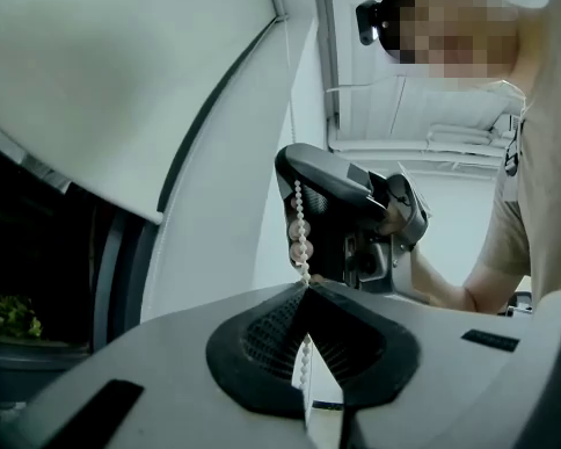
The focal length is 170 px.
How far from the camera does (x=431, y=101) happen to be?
3.485 feet

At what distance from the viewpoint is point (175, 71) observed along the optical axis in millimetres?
290

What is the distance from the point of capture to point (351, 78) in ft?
3.263

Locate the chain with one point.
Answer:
(301, 226)

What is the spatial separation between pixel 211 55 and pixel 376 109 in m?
1.694

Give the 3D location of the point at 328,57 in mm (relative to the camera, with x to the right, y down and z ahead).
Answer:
(353, -1347, 1010)

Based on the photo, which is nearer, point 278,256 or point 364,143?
point 278,256

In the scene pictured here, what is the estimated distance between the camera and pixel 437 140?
1.189m

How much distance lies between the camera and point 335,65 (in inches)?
41.92

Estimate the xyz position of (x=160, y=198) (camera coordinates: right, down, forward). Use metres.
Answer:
(-0.256, -0.047, 0.342)

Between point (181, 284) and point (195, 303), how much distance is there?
0.139ft

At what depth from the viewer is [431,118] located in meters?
1.242

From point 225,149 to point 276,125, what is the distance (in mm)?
119

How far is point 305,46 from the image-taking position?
16.90 inches

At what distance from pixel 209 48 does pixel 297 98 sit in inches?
12.10

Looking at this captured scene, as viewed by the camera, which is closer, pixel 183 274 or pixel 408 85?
pixel 183 274

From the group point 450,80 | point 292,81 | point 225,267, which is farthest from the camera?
point 450,80

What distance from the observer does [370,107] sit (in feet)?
4.514
